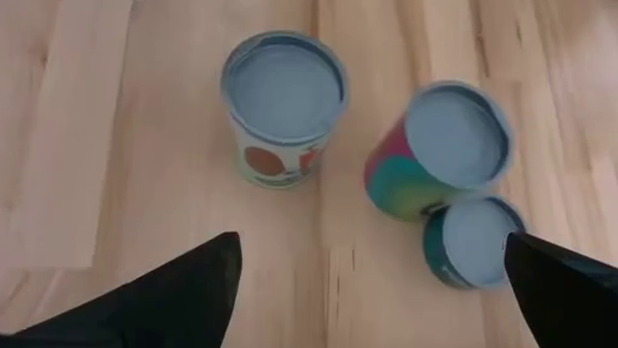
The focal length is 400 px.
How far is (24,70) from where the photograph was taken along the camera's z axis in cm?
27.8

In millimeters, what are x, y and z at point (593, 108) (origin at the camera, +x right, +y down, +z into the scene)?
(256, -59, 341)

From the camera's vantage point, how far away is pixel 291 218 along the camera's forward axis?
0.892 feet

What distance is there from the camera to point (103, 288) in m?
0.244

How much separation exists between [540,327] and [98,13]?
0.328 metres

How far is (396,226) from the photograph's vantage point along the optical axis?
0.280m

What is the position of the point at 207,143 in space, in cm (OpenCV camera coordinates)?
(-6.8, -2.1, 28.0)

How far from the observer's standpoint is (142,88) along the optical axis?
0.936ft

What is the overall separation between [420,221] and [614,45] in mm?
284

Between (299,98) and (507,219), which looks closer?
(299,98)

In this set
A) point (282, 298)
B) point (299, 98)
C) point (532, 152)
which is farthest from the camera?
point (532, 152)

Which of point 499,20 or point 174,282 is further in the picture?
point 499,20

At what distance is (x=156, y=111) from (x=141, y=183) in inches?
2.02

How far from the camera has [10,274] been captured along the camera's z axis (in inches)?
9.44

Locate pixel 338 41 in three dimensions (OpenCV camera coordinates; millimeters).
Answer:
(24, -106, 322)

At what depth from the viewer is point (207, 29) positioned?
0.307m

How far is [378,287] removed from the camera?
0.265 m

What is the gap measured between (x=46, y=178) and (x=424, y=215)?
0.240 meters

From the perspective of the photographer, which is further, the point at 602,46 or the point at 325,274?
the point at 602,46

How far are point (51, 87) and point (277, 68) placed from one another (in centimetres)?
16.3

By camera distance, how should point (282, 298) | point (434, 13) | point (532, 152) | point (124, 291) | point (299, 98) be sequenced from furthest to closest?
1. point (434, 13)
2. point (532, 152)
3. point (282, 298)
4. point (299, 98)
5. point (124, 291)

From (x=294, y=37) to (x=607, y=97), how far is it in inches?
12.19

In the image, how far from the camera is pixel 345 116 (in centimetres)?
30.2
